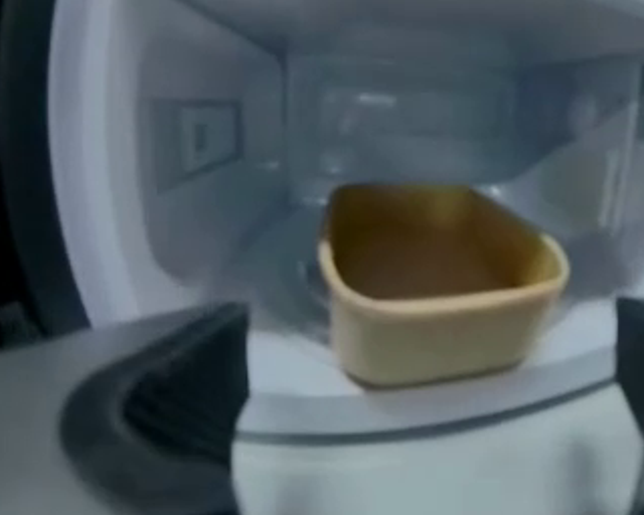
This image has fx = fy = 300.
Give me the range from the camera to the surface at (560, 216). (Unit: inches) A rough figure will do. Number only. 9
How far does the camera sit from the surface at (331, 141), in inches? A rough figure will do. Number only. 14
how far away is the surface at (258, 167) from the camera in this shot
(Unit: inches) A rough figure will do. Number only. 13
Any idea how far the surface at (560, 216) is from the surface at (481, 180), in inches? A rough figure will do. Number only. 6
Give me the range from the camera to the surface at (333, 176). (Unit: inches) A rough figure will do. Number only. 15
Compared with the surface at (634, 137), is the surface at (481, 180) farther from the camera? Yes
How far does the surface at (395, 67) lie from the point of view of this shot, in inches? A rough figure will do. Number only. 12
